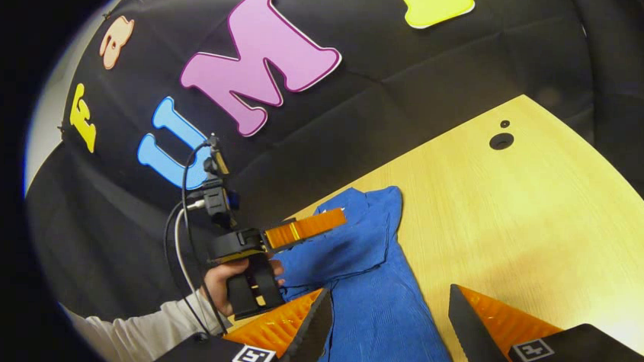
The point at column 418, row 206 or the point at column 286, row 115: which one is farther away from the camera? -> the point at column 286, row 115
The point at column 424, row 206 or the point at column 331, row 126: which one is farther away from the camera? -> the point at column 331, row 126
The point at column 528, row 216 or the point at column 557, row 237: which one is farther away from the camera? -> the point at column 528, row 216
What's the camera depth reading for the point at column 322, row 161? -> 70.9 centimetres
